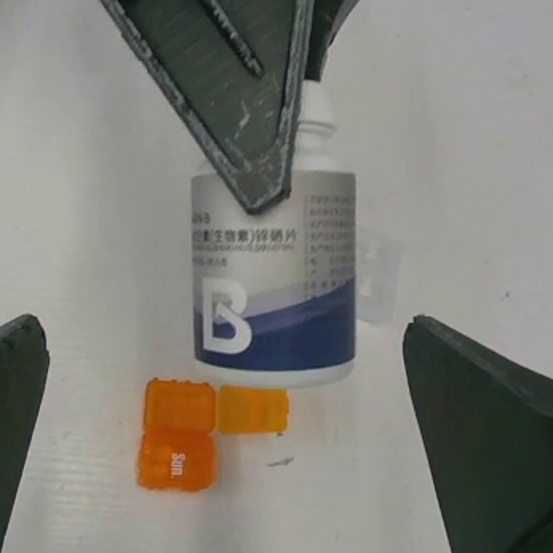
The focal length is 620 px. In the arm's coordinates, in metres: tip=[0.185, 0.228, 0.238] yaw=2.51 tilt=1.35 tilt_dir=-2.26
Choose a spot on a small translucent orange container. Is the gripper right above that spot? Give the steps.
Small translucent orange container: pixel (175, 459)
Where the gripper would land: (197, 372)
Offset right in the image ≈ 0.020 m (as if seen from straight overhead; perspective puts the point's pixel left of the landing spot)
Offset up in the image ≈ 0.000 m
Image right, in the arm's axes = (cos(yaw), sin(yaw)) = (cos(2.51), sin(2.51)) = (-0.807, 0.590)
Image up, in the arm's axes = (-sin(yaw), cos(yaw)) = (-0.590, -0.807)
Move = offset right × image right + offset up × image up = 0.020 × (-0.807, 0.590) + 0.000 × (-0.590, -0.807) = (-0.016, 0.012) m
New position = tip + move = (0.185, 0.228) + (-0.016, 0.012) = (0.169, 0.240) m
Distance to move = √((-0.016)² + 0.012²) = 0.02000 m
Lined up (within 0.02 m)? 0.02000 ≥ 0.02, so no
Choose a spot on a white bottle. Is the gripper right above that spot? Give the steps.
White bottle: pixel (274, 272)
Where the gripper would land: (197, 372)
Offset right in the image ≈ 0.016 m
Offset up in the image ≈ 0.022 m
Image right, in the arm's axes = (cos(yaw), sin(yaw)) = (cos(2.51), sin(2.51)) = (-0.807, 0.590)
Image up, in the arm's axes = (-sin(yaw), cos(yaw)) = (-0.590, -0.807)
Move = offset right × image right + offset up × image up = 0.016 × (-0.807, 0.590) + 0.022 × (-0.590, -0.807) = (-0.026, -0.008) m
New position = tip + move = (0.185, 0.228) + (-0.026, -0.008) = (0.159, 0.220) m
Distance to move = √((-0.026)² + (-0.008)²) = 0.027 m
Lined up (within 0.02 m)? 0.027 ≥ 0.02, so no
